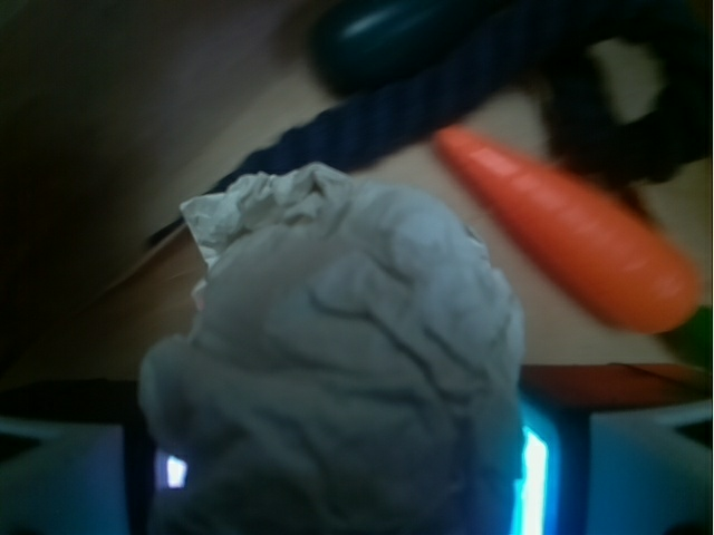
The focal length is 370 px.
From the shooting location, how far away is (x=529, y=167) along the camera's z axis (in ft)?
0.33

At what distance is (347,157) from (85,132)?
0.213 feet

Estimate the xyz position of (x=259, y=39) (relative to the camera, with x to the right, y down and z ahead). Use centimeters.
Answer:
(-2.1, -6.0, 9.2)

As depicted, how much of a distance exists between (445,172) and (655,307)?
0.240 feet

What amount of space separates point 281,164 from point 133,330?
0.06 m

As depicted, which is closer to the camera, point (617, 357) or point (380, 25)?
point (380, 25)

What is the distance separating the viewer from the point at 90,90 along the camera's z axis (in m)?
0.08

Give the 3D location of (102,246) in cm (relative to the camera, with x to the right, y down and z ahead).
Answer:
(-6.4, -0.7, 9.6)

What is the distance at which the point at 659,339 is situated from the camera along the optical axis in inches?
4.67

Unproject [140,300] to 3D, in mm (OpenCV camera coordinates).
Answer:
(-54, 8, 98)

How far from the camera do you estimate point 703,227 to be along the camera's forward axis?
11.7cm

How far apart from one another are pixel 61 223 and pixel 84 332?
30 millimetres

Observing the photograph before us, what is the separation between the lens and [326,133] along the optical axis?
9.5 centimetres

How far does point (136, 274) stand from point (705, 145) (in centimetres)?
13.9

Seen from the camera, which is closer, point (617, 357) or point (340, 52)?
point (340, 52)

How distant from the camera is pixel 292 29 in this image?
93 mm

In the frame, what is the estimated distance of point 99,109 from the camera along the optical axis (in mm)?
84

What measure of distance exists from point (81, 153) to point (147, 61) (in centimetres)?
2.8

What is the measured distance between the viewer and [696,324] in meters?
0.10

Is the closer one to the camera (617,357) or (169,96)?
(169,96)

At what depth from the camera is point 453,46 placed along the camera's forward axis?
0.09 meters
